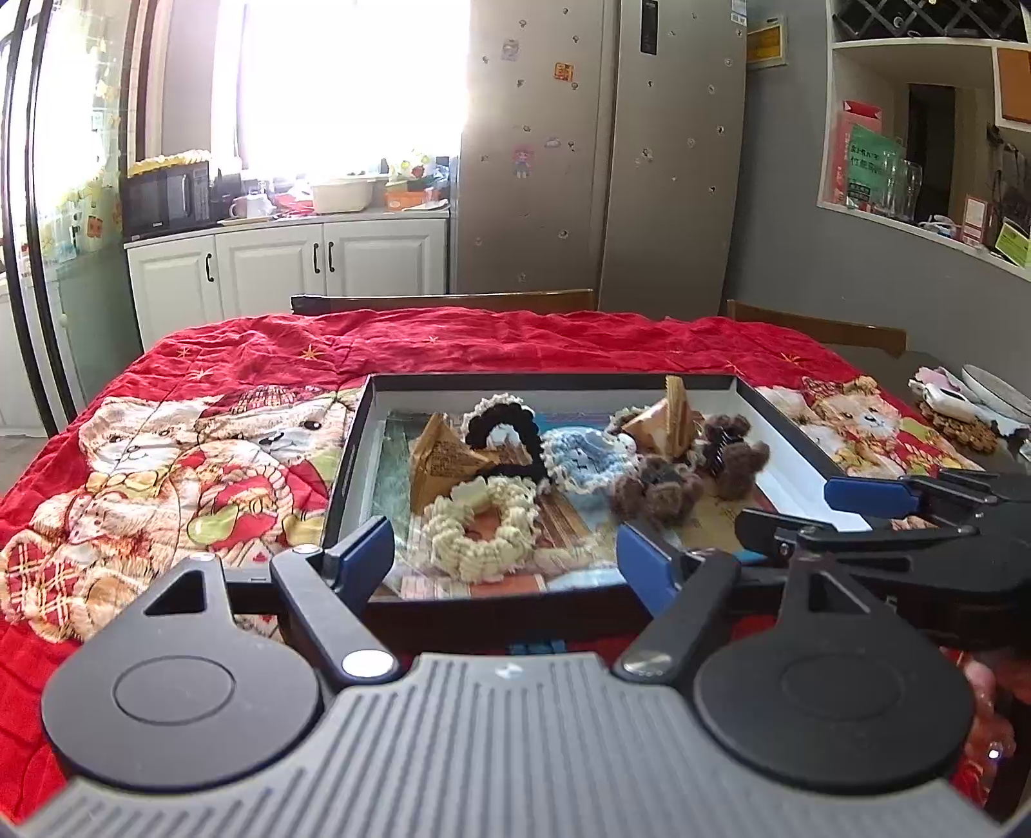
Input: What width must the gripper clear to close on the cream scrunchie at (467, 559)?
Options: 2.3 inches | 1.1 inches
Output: 2.3 inches
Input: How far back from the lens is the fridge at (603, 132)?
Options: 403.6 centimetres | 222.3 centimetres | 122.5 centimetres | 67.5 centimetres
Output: 122.5 centimetres
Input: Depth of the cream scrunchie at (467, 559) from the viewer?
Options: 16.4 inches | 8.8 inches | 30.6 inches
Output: 8.8 inches
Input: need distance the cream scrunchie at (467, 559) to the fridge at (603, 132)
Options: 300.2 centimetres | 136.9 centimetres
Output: 136.9 centimetres
